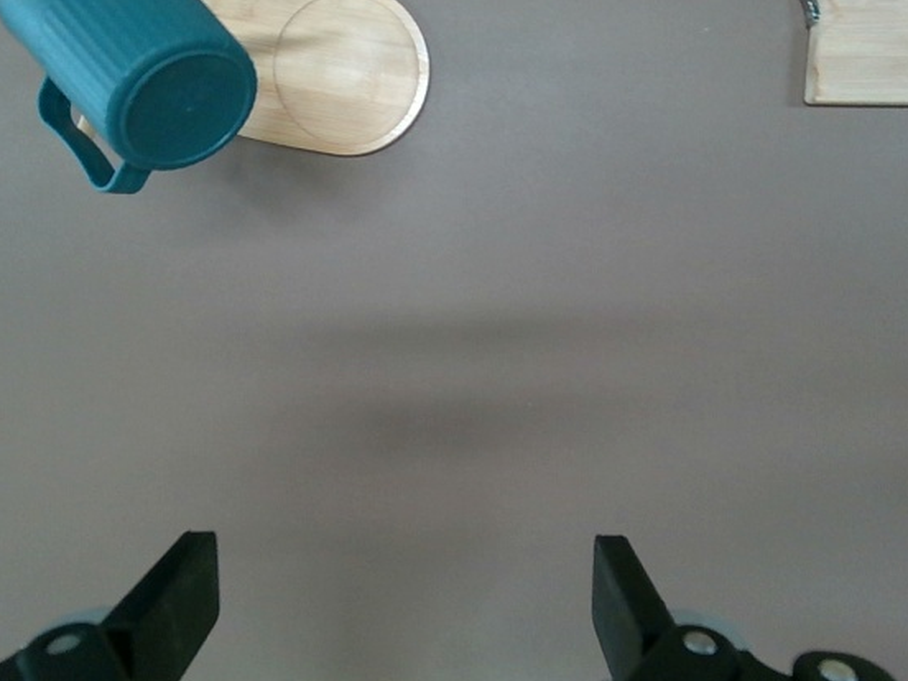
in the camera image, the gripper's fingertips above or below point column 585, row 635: above
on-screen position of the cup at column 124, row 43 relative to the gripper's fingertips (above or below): above
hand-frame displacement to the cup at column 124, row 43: left 125 millimeters; up 162 millimeters; forward 113 millimeters
